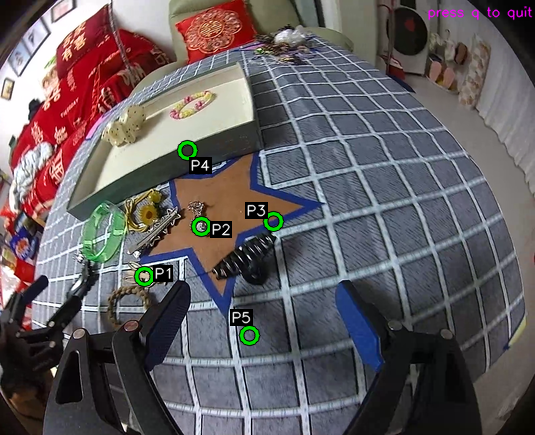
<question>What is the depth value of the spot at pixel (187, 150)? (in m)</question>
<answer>0.171</answer>
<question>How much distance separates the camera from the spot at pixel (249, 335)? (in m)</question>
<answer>0.122</answer>
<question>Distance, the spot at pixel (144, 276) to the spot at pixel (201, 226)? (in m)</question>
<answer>0.071</answer>
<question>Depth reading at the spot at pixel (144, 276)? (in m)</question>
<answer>0.156</answer>
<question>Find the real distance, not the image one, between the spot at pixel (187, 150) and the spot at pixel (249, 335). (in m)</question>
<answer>0.161</answer>
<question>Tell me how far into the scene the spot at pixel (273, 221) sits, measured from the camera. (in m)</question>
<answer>0.153</answer>
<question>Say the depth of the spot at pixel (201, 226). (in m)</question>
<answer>0.156</answer>
